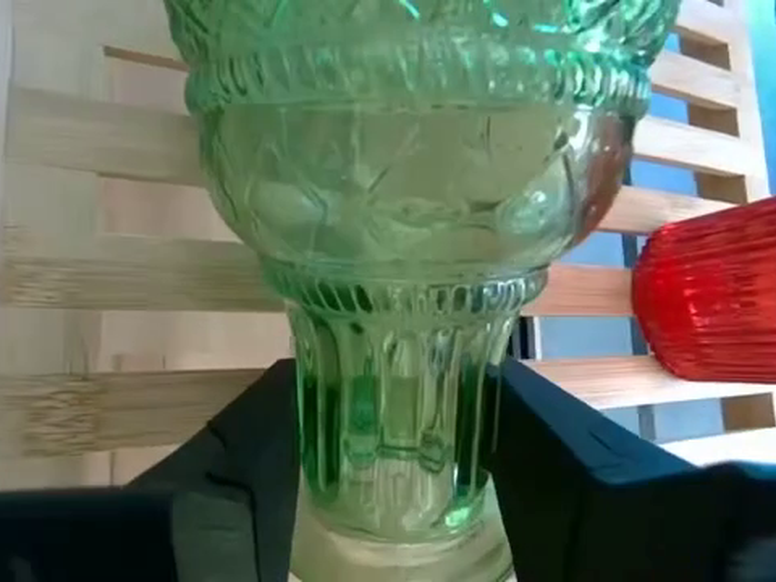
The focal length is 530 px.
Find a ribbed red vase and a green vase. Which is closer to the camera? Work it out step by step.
Ribbed red vase: at (739, 272), depth ~ 13.7 cm
Green vase: at (416, 122), depth ~ 6.7 cm
Depths: 6.7 < 13.7
Answer: green vase
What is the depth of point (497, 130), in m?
0.07
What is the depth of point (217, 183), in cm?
8.1
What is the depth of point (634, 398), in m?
0.15
